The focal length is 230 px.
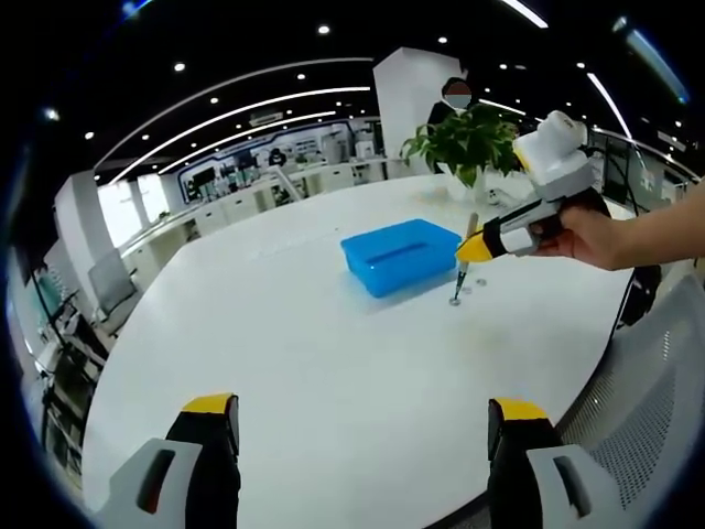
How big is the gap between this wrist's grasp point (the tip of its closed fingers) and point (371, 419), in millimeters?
95

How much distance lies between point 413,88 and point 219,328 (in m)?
3.17

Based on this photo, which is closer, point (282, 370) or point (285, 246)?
point (282, 370)

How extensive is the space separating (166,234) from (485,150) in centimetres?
360.2

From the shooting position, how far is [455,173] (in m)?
0.63

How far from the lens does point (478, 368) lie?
0.21m

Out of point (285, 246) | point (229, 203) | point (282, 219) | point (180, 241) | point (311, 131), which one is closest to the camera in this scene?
point (285, 246)

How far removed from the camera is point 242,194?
2194 millimetres

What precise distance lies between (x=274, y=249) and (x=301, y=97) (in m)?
4.94

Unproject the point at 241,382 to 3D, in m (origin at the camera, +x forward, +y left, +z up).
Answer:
(0.233, 0.146, -0.118)

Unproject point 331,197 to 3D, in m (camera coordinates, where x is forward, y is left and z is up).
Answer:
(0.950, 0.143, 0.373)

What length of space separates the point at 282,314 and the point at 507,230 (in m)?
0.31

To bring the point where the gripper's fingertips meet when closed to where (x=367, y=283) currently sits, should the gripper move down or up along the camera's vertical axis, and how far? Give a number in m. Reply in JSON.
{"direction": "up", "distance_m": 0.059}

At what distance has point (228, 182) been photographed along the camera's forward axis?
394.6 cm

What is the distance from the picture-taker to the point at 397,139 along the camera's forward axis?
276.6cm

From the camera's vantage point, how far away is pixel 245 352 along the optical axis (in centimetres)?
27.5

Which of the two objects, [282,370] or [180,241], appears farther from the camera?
[180,241]

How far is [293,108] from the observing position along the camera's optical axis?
3.67m

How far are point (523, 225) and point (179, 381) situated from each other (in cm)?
46.1

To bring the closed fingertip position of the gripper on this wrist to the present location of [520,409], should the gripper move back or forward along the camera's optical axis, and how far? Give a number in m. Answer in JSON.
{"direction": "back", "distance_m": 0.042}

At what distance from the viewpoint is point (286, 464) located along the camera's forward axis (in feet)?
0.50

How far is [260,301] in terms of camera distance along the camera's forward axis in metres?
0.37

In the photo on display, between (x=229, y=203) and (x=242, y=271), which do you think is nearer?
(x=242, y=271)

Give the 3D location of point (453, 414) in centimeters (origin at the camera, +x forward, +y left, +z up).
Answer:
(17.4, -8.0, -11.7)

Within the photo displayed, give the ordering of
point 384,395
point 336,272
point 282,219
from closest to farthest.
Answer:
point 384,395 → point 336,272 → point 282,219

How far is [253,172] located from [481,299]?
198.77 inches

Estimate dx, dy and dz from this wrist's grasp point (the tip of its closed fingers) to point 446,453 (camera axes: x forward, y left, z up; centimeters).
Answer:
(3.0, -6.4, -8.0)
